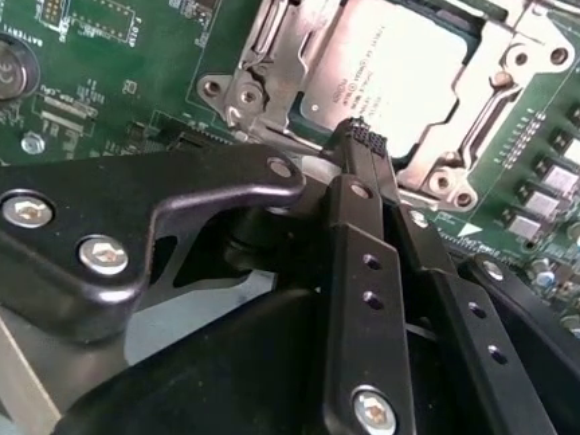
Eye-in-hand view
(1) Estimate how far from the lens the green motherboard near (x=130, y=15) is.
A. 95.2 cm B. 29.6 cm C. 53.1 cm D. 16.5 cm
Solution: D.
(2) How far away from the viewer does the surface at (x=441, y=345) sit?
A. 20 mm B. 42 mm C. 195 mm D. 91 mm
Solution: D.
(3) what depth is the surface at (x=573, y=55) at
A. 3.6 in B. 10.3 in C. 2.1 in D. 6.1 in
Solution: D.
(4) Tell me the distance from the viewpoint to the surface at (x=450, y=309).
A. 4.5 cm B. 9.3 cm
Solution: B.
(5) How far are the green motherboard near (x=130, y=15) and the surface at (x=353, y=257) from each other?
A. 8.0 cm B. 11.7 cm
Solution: B.
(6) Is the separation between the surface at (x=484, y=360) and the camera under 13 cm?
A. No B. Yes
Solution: B.
